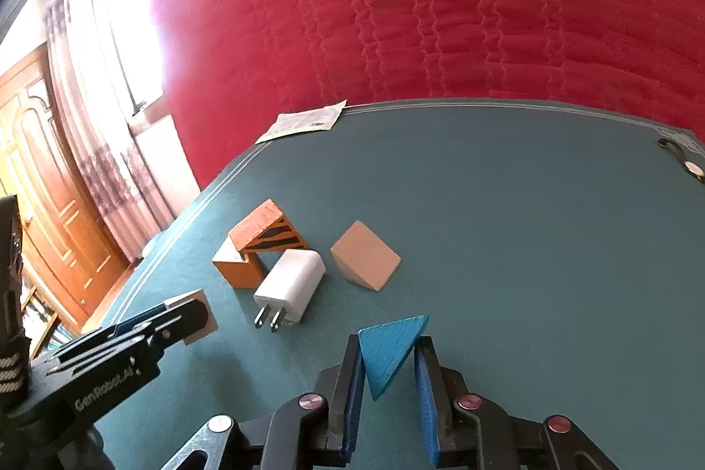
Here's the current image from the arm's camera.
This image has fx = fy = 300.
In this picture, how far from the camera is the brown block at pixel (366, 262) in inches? 7.3 inches
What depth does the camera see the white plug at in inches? 6.7 inches
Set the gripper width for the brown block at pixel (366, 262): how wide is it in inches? 1.6 inches
